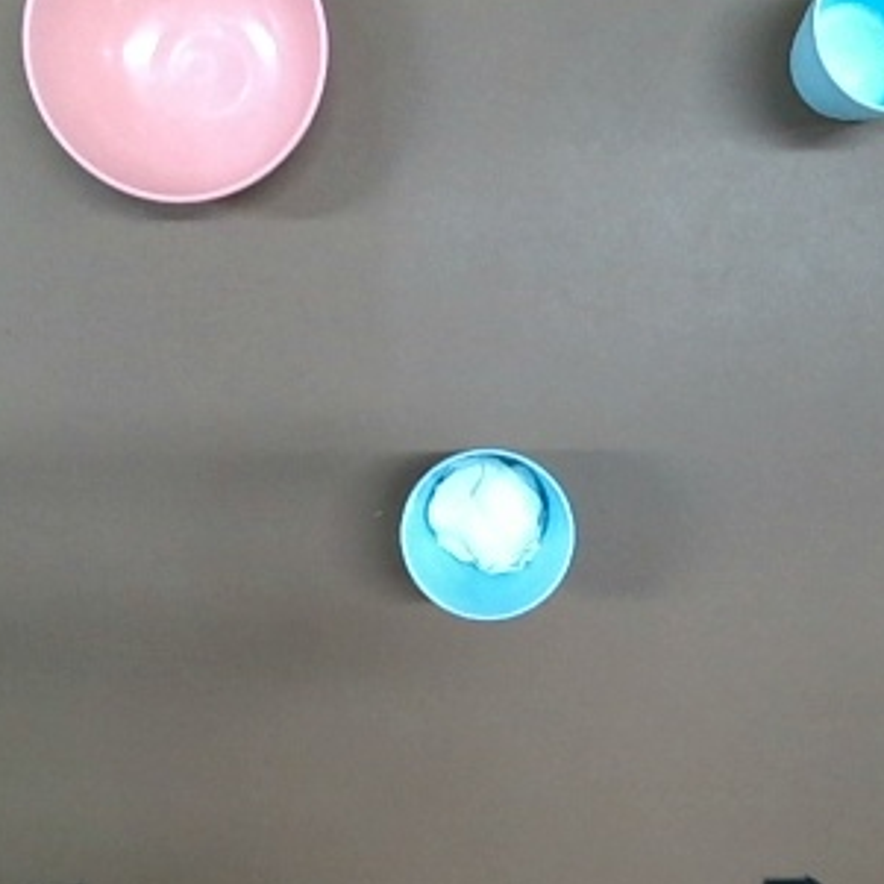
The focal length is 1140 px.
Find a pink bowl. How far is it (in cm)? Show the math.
Pixel: (177, 36)
Edge pixels: (24, 42), (327, 42)
Span in pixels = 327 - 24 = 303 px
Actual span: about 13.3 cm
Distance from the camera = focal length * actual span / span in pixels = 1140 * 13.3 / 303 = 50.0 cm
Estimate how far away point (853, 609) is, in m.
0.590
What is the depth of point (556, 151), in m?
0.554
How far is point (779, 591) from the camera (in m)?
0.588
